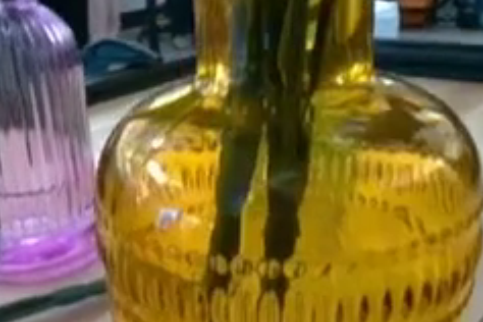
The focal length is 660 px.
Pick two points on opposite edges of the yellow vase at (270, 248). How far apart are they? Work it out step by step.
True size: about 6.0 cm
Edges: (100, 248), (481, 248)
Apparent size = 481 - 100 = 381 px
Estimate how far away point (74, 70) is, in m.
0.261
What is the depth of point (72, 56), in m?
0.259
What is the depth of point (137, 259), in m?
0.099
